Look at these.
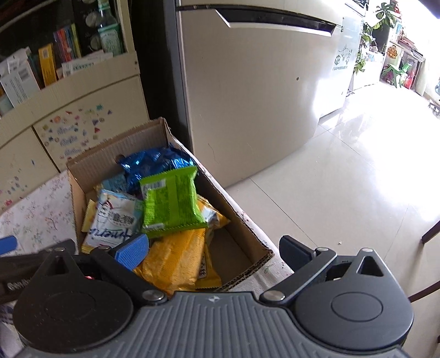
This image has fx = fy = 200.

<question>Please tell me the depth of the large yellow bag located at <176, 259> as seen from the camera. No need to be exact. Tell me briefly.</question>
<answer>196 millimetres, roughly.</answer>
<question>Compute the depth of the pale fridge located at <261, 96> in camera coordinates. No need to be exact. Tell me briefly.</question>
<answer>488 millimetres.</answer>
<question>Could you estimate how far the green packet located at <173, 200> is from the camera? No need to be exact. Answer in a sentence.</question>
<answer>It's roughly 213 millimetres from the lens.</answer>
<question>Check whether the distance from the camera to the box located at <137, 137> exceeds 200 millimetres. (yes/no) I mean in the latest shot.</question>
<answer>Yes.</answer>
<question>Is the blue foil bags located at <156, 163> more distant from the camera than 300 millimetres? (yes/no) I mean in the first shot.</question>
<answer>No.</answer>
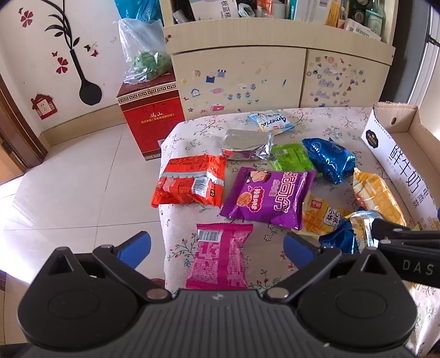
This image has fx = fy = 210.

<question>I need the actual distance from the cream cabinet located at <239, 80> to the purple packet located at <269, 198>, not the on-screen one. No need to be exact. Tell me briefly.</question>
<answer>Somewhere around 266 millimetres.</answer>
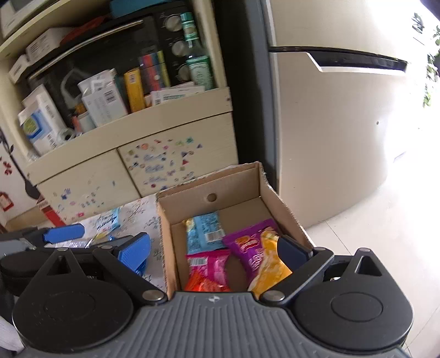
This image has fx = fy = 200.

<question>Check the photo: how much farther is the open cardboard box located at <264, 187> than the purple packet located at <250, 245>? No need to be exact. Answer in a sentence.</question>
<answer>I'd say 81 millimetres.</answer>
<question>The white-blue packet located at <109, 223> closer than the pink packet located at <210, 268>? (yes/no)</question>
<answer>No.</answer>
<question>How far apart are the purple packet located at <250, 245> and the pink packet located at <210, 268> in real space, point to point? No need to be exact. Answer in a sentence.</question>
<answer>I get 67 millimetres.</answer>
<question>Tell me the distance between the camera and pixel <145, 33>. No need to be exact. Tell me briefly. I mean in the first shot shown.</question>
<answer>About 403 millimetres from the camera.</answer>
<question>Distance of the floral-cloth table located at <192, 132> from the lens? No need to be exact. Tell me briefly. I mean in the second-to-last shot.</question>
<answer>403 millimetres.</answer>
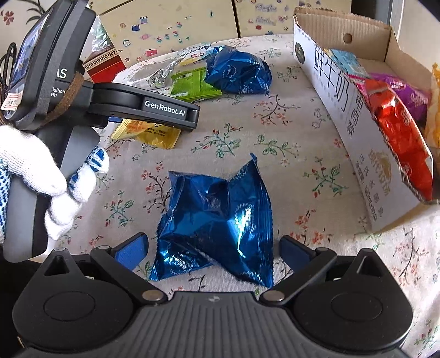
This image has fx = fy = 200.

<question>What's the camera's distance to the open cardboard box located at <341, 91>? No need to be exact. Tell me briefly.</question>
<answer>Somewhere near 147 millimetres.</answer>
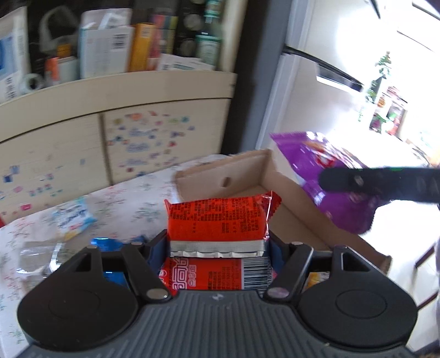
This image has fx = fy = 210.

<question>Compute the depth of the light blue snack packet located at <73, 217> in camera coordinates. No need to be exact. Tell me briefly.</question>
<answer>269 millimetres or so.</answer>
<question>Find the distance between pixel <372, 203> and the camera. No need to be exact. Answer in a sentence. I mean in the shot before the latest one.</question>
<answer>That's 127 millimetres.</answer>
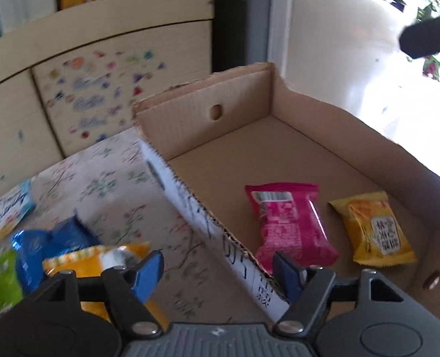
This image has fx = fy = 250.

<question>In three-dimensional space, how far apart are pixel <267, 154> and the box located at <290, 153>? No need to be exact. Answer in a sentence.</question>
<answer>My estimate is 30 millimetres.</answer>
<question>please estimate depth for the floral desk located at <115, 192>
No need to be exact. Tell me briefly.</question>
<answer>Roughly 259 millimetres from the viewpoint.</answer>
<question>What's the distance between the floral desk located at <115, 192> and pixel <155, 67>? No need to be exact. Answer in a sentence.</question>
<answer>My estimate is 196 millimetres.</answer>
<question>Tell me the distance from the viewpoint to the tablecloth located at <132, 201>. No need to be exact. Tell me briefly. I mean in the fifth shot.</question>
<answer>Approximately 343 millimetres.</answer>
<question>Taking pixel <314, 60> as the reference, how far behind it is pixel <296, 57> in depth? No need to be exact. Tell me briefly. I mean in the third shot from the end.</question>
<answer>60 millimetres.</answer>
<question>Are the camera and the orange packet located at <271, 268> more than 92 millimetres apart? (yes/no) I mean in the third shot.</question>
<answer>Yes.</answer>
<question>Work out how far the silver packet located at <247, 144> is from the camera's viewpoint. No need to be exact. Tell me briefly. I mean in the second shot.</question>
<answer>Estimated at 319 millimetres.</answer>
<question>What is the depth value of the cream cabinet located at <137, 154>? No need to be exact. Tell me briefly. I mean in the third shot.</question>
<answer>Looks like 436 millimetres.</answer>
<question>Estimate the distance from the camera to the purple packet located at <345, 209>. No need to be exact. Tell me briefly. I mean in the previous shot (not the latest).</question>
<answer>Maybe 119 millimetres.</answer>
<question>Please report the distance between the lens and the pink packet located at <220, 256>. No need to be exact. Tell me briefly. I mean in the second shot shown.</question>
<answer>Looks like 218 millimetres.</answer>
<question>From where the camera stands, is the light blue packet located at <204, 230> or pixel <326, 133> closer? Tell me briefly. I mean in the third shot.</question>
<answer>Should be the light blue packet located at <204, 230>.</answer>
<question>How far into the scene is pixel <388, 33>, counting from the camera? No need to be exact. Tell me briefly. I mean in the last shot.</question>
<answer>About 449 millimetres from the camera.</answer>
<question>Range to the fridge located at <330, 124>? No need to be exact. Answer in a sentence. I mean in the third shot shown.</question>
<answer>The depth is 395 millimetres.</answer>
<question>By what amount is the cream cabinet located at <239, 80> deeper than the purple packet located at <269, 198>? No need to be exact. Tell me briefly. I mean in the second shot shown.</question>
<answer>by 133 millimetres</answer>
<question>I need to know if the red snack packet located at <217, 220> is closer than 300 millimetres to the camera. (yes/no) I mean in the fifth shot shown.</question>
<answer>Yes.</answer>
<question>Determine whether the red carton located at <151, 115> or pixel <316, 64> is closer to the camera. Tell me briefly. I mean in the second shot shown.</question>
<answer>Going with pixel <316, 64>.</answer>
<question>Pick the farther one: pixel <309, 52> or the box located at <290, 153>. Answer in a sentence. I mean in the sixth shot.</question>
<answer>I think pixel <309, 52>.</answer>
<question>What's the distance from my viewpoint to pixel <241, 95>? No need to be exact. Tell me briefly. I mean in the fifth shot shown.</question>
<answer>Depth: 493 millimetres.</answer>
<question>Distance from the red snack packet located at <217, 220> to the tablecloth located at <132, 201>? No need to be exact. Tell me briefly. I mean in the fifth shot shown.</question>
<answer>Somewhere around 261 millimetres.</answer>
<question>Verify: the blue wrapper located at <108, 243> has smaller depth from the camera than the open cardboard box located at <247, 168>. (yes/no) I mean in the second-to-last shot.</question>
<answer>Yes.</answer>
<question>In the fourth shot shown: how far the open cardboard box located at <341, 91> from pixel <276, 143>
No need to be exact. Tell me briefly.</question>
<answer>Around 85 millimetres.</answer>
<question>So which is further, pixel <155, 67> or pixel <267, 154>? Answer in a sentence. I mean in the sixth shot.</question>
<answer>That would be pixel <155, 67>.</answer>
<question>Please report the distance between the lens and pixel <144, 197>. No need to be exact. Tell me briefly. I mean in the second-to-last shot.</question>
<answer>Looks like 356 millimetres.</answer>
